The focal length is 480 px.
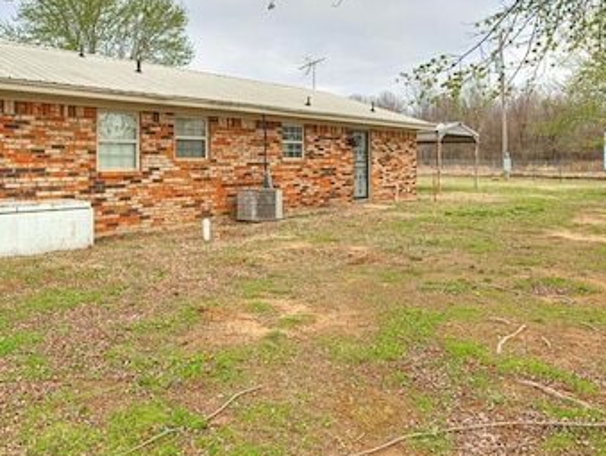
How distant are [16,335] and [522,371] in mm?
3874

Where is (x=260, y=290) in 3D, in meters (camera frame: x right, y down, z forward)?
(-0.50, 0.65, 5.43)

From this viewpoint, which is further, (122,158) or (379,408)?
(122,158)

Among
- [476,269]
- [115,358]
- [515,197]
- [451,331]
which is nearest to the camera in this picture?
[115,358]

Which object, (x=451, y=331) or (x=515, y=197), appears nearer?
(x=451, y=331)

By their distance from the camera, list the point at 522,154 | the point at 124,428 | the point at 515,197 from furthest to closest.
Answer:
1. the point at 522,154
2. the point at 515,197
3. the point at 124,428

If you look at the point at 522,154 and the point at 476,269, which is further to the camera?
the point at 522,154

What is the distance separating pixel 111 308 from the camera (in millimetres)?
4700

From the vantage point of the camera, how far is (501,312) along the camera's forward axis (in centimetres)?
475

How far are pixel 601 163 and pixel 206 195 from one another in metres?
33.0

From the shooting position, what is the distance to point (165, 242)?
805 centimetres

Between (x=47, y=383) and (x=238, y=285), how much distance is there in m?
2.64

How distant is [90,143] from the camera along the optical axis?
7988 millimetres

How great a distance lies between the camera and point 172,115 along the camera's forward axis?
9153 millimetres

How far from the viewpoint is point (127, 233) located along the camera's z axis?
8.65m

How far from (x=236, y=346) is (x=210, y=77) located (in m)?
10.8

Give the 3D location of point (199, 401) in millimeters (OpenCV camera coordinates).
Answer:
(-634, 1007, 2982)

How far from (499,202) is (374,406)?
13.2m

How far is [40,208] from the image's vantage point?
6.97 meters

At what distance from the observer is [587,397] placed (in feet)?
10.3

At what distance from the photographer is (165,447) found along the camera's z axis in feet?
8.21

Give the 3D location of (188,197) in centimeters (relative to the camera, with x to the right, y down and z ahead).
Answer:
(-237, -67, 962)

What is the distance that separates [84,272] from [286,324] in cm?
311
